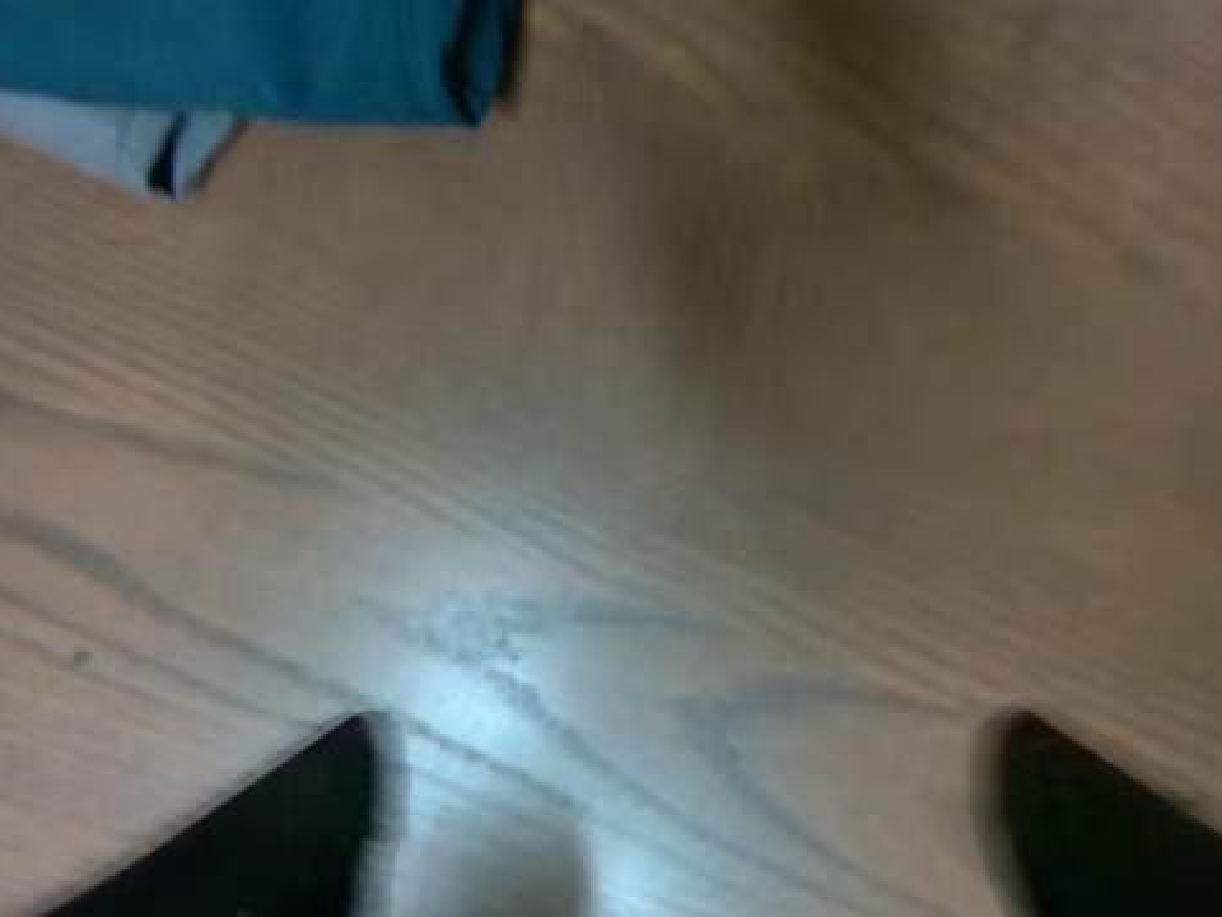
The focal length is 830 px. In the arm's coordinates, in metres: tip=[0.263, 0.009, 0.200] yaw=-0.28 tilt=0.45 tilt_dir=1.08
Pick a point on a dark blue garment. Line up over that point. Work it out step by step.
Dark blue garment: at (375, 62)
Going straight down, the gripper lands at: (629, 542)
Error right in the image ≈ -0.079 m
Error up in the image ≈ 0.147 m
Image right, in the arm's axes = (cos(yaw), sin(yaw)) = (cos(-0.28), sin(-0.28)) = (0.961, -0.276)
Image up, in the arm's axes = (-sin(yaw), cos(yaw)) = (0.276, 0.961)
Move = error right × image right + error up × image up = -0.079 × (0.961, -0.276) + 0.147 × (0.276, 0.961) = (-0.035, 0.163) m
Goal = tip + move = (0.263, 0.009) + (-0.035, 0.163) = (0.228, 0.172) m
Distance to move = √((-0.035)² + 0.163²) = 0.167 m
Lined up before the move (within 0.02 m)? 0.167 ≥ 0.02, so no
